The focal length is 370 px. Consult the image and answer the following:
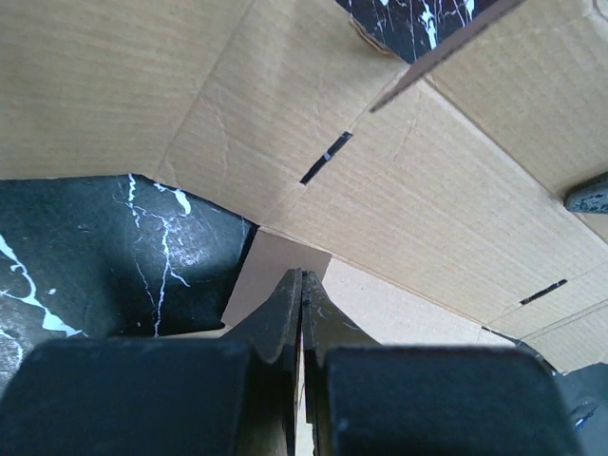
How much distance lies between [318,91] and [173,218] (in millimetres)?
81

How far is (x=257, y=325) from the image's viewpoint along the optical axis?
0.088m

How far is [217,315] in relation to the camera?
0.546 feet

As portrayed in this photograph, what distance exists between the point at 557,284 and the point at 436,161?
137 millimetres

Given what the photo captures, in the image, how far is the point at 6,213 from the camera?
13.0 centimetres

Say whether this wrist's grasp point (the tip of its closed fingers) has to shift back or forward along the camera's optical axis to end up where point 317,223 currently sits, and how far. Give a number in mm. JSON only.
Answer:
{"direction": "forward", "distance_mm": 24}

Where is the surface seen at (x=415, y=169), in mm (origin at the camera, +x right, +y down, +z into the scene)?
(45, -25, 151)

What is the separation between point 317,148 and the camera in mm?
141

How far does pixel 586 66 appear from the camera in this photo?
0.112 metres

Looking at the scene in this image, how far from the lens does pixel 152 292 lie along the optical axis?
15.3 cm

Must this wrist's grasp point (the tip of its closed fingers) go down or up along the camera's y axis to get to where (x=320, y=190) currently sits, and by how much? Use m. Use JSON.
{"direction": "up", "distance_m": 0.037}

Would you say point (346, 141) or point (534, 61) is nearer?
point (534, 61)

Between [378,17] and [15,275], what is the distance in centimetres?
22.0

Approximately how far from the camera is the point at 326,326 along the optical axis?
8.8cm

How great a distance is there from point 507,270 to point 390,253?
0.072m

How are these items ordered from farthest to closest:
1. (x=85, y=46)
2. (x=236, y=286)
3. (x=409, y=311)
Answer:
(x=409, y=311) > (x=236, y=286) > (x=85, y=46)

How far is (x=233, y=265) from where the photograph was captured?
0.559ft

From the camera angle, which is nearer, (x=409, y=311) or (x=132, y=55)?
(x=132, y=55)

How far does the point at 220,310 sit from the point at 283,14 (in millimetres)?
120

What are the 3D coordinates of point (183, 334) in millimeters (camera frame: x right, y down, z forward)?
(-52, 45, 159)

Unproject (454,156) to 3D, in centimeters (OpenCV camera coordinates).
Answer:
(6.0, -3.0, 14.7)

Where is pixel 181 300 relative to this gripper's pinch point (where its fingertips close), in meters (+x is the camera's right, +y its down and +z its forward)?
(-0.051, 0.011, 0.010)

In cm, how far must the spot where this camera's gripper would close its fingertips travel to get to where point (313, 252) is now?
3.9

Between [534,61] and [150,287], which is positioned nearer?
[534,61]

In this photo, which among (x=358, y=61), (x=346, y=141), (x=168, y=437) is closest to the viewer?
(x=168, y=437)

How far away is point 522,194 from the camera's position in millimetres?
165

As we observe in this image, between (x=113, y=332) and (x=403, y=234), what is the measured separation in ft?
0.441
